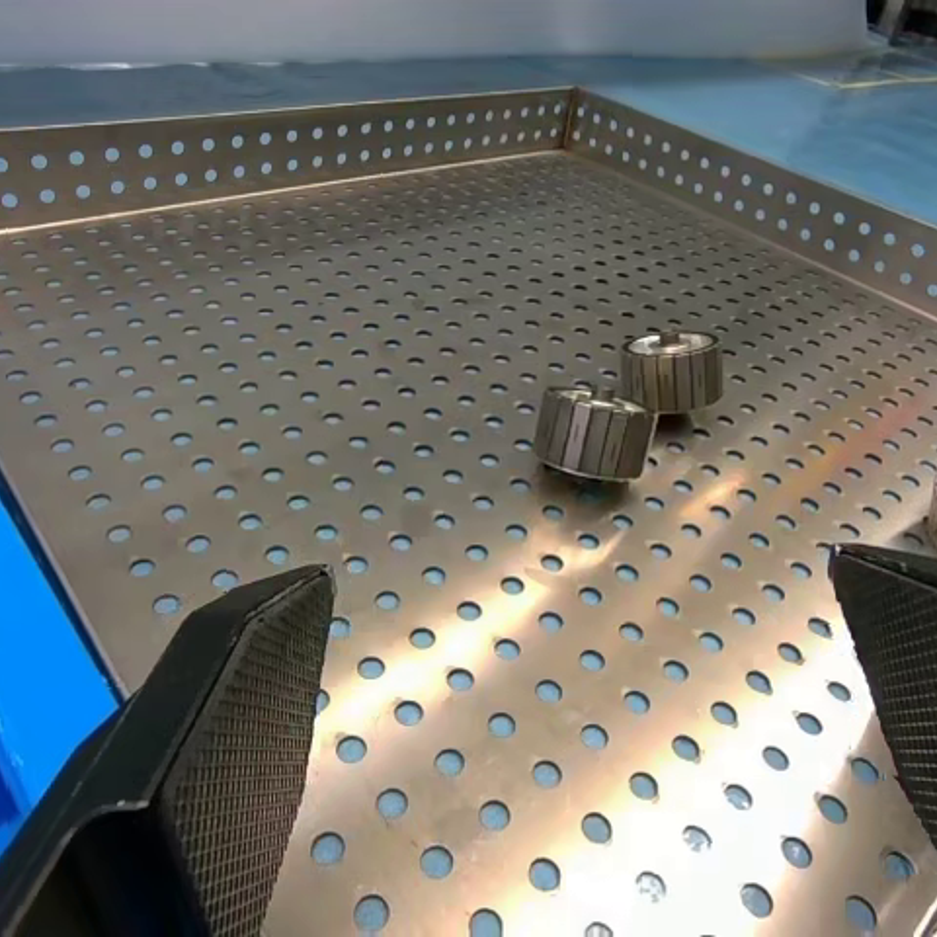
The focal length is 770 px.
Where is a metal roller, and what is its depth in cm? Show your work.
Location: (592, 434)
Opposite edges: (537, 422), (649, 442)
Span in the image = sqrt((649 - 537)^2 + (442 - 422)^2) = 114 px
Actual span: about 3.5 cm
Distance from the camera = focal length * actual span / span in the image = 770 * 3.5 / 114 = 23.6 cm
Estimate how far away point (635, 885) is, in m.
0.154
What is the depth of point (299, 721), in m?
0.092
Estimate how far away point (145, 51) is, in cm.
53.8
